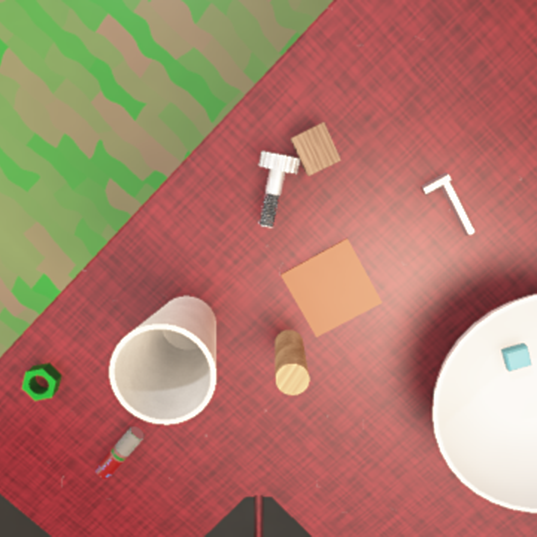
Which one's closer to my fingers, the cup or the hex key?
cup
gripper axis vs the bolt: inside 4 centimetres? Return a boolean.
false
Find which of the block located at (315,149) and the battery is closer to the robot's fingertips.
block
Compute the x-y correction (gripper frame, no approach) needed to point the gripper at the spot at pixel (99,261). [cm] Use signs: + is right and up.
[-12.8, 0.9]
With respect to the gripper, is the tile located at (331,288) located on the left or on the right?
right
Is the cylinder leftward or rightward of the gripper?
right
Please estimate how far the bolt lies ahead of the gripper tips along its pointing axis. [cm]
26.7
